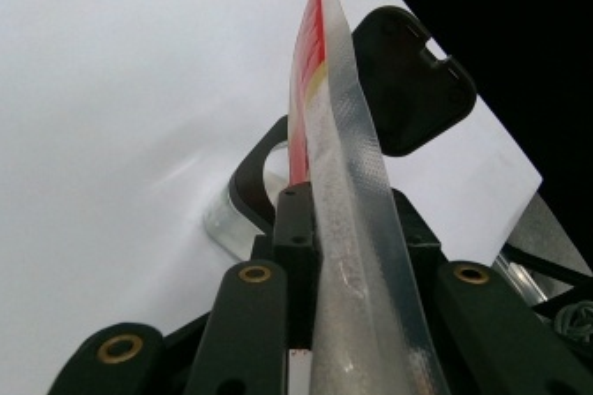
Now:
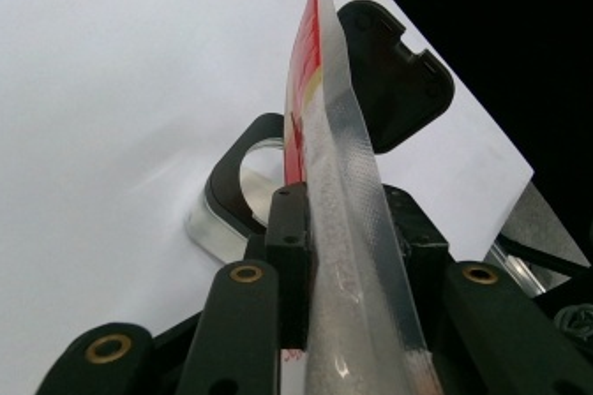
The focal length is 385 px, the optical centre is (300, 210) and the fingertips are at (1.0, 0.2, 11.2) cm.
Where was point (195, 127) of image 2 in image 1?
[214, 127]
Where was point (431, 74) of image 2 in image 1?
[454, 80]
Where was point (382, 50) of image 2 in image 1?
[407, 55]
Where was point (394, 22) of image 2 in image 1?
[420, 28]
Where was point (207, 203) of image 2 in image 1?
[230, 200]
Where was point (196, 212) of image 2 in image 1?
[217, 209]
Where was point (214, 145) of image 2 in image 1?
[233, 144]
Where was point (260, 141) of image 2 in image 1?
[284, 142]
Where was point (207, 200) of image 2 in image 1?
[230, 197]
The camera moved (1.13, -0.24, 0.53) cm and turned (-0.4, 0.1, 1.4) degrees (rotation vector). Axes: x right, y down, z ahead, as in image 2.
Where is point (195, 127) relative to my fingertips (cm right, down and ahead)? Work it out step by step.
Same point in image 1: (214, 127)
Lens distortion: small
With the camera's turn undone = (214, 127) rotated by (0.4, -0.1, -1.4) degrees = (211, 126)
Shift in x = 211 − 195 = 16 px
Pixels from centre = 211 − 300 = -89 px
Depth = (focal length × move right − pixels from centre × move ahead) ÷ shift = (385 × 1.13 − (-89) × 0.53) ÷ 16 = (435.05 − (-47.17)) ÷ 16 = 482.22 ÷ 16 = 30.1 cm
Right of the camera = (x − centre x) × depth ÷ focal length = (195 − 300) × 30.1 ÷ 385 = -8.2 cm
Down from the camera = (y − centre y) × depth ÷ focal length = (127 − 210) × 30.1 ÷ 385 = -6.5 cm
Offset = (right, down, depth) − fingertips = (-8.2, -6.5, 30.1) − (1.0, 0.2, 11.2) = (-9.2, -6.7, 18.9) cm
Would the fingertips close on that exact spot? no
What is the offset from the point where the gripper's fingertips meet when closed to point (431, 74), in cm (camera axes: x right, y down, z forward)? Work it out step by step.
Same point in image 1: (454, 80)
Lens distortion: small
With the camera's turn undone = (454, 80) rotated by (0.4, -0.1, -1.4) degrees = (450, 73)
Shift in x = 450 − 431 = 19 px
Pixels from centre = 450 − 300 = 150 px
Depth = (focal length × move right − pixels from centre × move ahead) ÷ shift = (385 × 1.13 − 150 × 0.53) ÷ 19 = (435.05 − 79.5) ÷ 19 = 355.55 ÷ 19 = 18.7 cm
Right of the camera = (x − centre x) × depth ÷ focal length = (431 − 300) × 18.7 ÷ 385 = 6.4 cm
Down from the camera = (y − centre y) × depth ÷ focal length = (74 − 210) × 18.7 ÷ 385 = -6.6 cm
Offset = (right, down, depth) − fingertips = (6.4, -6.6, 18.7) − (1.0, 0.2, 11.2) = (5.4, -6.8, 7.5) cm
Would the fingertips close on that exact spot? no
